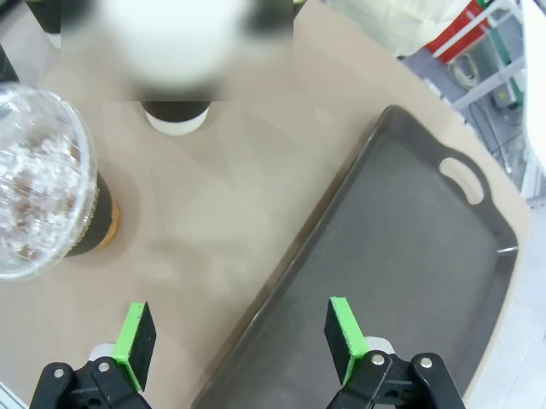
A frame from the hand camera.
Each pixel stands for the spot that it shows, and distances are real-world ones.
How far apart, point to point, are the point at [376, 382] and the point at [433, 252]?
0.30 metres.
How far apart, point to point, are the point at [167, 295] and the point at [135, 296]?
0.03 metres.
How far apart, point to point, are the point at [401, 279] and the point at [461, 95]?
2.02 metres.
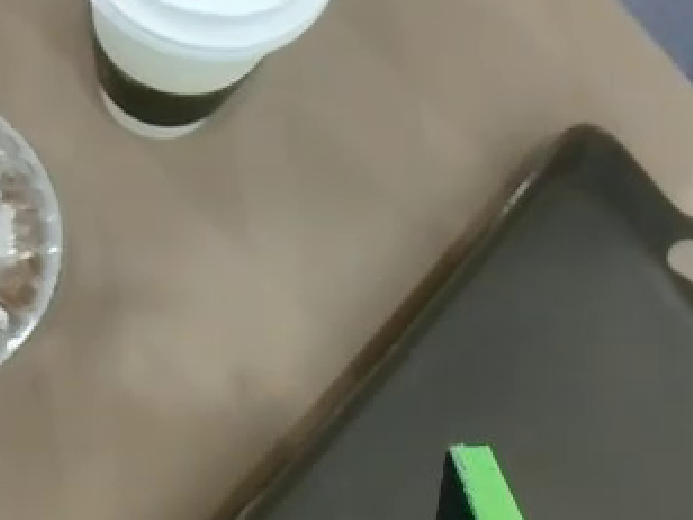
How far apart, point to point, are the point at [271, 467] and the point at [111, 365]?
0.09 metres.
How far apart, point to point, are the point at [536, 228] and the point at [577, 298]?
0.05 metres.
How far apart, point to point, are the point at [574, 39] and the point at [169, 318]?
0.29 metres.
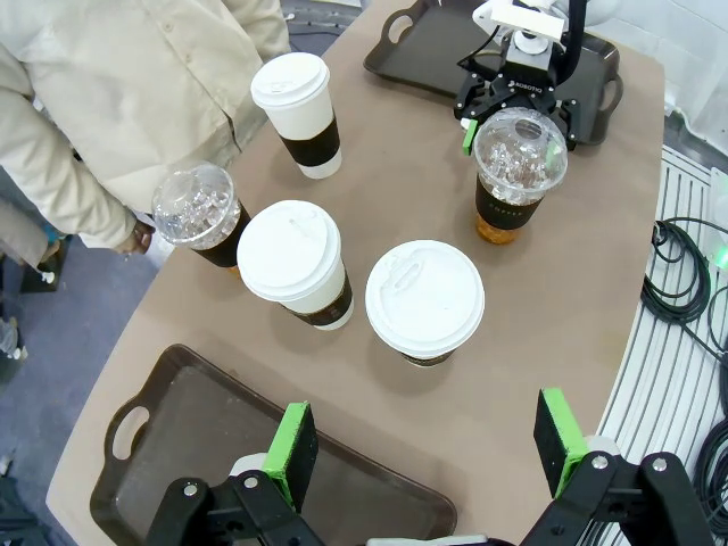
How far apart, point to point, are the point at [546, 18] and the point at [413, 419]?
0.44 metres.
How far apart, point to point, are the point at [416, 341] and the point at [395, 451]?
0.19 metres.
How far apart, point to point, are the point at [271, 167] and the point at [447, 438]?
0.42 metres.
